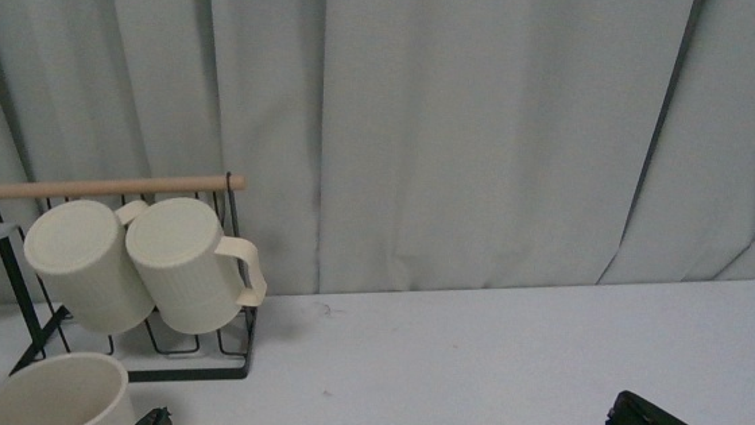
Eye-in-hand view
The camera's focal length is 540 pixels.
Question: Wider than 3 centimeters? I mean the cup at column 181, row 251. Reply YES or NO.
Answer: YES

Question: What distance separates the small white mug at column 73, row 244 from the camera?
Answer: 41.5 centimeters

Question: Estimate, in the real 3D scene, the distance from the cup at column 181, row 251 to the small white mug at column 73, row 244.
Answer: 8.6 centimeters

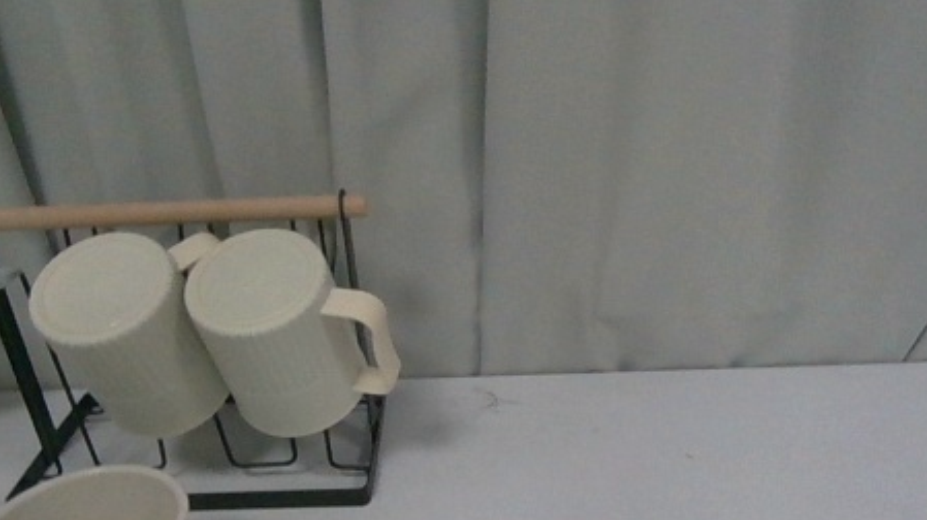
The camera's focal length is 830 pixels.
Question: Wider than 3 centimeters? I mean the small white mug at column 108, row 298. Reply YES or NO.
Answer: YES

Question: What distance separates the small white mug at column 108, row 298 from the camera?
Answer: 41.7 centimeters

